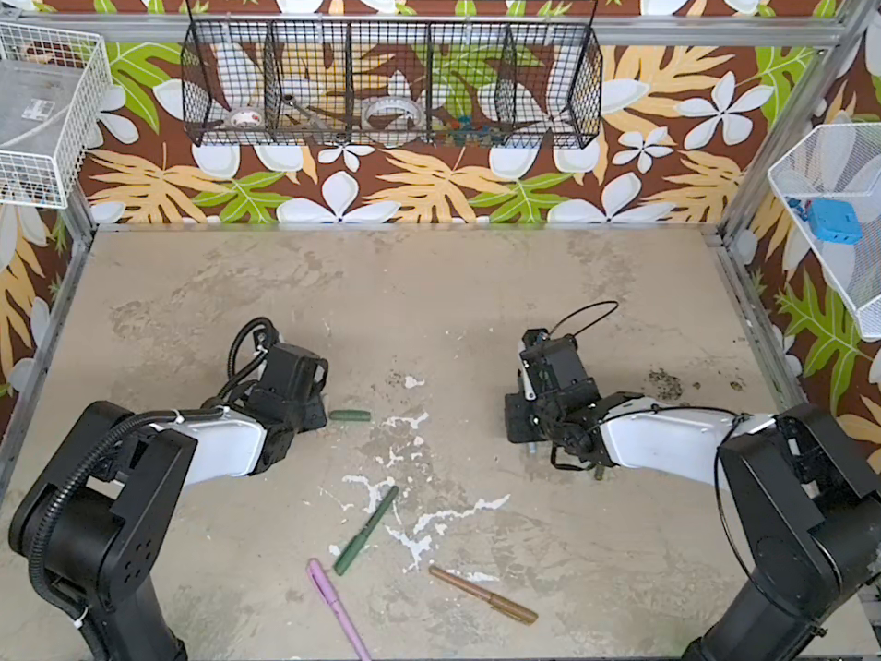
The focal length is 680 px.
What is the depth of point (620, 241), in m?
1.23
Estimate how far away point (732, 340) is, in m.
1.08
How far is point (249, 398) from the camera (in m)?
0.78
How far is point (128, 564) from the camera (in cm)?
48.3
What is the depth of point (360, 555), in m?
0.86
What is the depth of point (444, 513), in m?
0.90
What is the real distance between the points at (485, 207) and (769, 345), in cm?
53.0
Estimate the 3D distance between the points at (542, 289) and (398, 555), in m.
0.51
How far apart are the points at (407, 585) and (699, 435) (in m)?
0.43
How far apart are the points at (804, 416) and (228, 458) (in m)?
0.49
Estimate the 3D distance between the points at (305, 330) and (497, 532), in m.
0.42
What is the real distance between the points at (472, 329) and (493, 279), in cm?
12.9
